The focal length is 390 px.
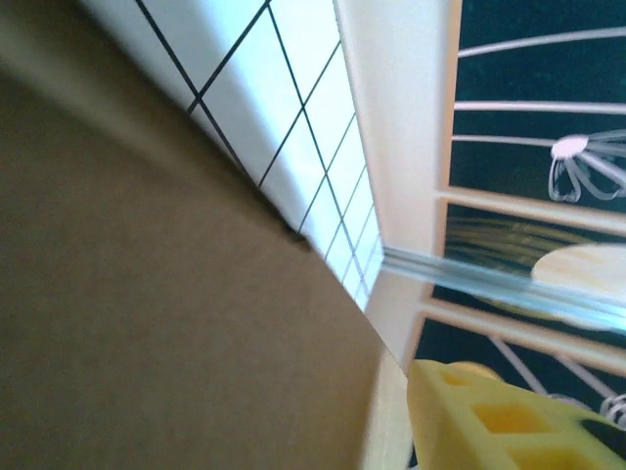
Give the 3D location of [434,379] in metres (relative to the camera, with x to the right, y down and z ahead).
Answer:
(0.026, 0.030, 0.082)

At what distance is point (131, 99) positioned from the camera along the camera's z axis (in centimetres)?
19.8

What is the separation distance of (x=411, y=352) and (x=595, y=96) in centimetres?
54.3

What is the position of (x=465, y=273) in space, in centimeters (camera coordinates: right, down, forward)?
(32.0, 7.6, 80.1)

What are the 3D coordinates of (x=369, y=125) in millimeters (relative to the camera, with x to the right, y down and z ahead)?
(82, -157, 546)

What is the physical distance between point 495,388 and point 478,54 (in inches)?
16.41

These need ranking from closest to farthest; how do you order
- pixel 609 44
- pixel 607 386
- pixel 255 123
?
pixel 255 123 → pixel 609 44 → pixel 607 386

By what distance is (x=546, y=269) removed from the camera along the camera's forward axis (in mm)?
697

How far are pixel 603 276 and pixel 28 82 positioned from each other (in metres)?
0.796

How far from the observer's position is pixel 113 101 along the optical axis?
188 mm

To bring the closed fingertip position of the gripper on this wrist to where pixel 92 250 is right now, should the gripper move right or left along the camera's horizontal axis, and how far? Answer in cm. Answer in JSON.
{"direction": "left", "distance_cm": 9.9}

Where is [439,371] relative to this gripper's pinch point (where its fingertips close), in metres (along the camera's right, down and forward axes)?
(0.026, -0.005, -0.011)

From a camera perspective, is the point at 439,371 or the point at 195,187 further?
the point at 195,187

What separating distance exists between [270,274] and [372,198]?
15.32 inches

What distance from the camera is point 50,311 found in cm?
15.0

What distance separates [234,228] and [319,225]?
0.675 feet

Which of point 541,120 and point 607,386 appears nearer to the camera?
point 541,120

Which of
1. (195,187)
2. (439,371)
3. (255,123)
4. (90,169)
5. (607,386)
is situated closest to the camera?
(439,371)

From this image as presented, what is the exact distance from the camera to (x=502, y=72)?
409mm

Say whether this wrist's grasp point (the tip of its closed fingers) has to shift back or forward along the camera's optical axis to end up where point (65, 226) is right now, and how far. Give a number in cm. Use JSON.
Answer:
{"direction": "forward", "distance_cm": 6.9}

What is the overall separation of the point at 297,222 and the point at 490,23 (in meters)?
0.271

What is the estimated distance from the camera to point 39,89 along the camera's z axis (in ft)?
0.520

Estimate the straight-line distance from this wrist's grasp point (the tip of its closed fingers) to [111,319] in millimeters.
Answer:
118

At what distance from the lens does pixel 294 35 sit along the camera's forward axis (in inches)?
12.73

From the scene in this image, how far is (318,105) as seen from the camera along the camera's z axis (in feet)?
1.282

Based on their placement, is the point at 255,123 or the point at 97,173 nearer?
the point at 97,173

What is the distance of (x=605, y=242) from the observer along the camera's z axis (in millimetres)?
573
